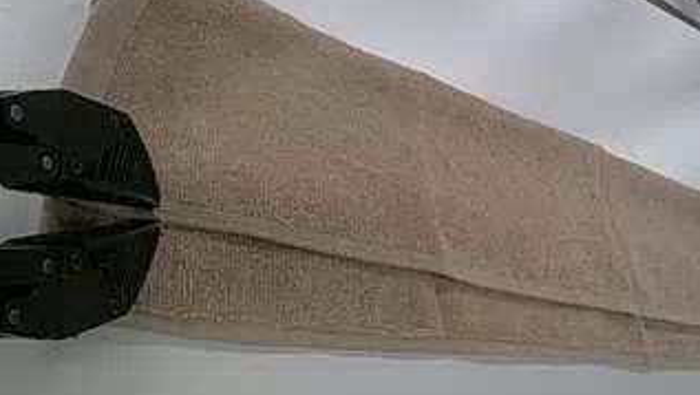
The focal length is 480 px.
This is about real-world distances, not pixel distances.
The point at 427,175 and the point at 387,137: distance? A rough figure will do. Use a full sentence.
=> The estimated distance from the point at 387,137 to the point at 427,175 is 3 cm.
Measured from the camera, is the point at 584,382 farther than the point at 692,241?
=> nope
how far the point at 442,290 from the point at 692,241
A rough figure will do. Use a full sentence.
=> The actual distance between the point at 442,290 and the point at 692,241 is close to 33 cm.
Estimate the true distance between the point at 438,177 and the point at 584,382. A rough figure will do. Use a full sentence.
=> Taking depth into account, the point at 438,177 and the point at 584,382 are 16 cm apart.
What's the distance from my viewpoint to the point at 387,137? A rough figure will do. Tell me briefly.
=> The camera depth at the point at 387,137 is 29 cm.
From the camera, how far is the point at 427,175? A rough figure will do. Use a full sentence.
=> The point at 427,175 appears at a camera distance of 30 cm.
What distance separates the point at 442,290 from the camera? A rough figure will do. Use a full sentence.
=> Looking through the camera, the point at 442,290 is about 27 cm away.
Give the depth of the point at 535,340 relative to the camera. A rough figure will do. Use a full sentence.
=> The z-distance from the camera to the point at 535,340 is 29 cm.
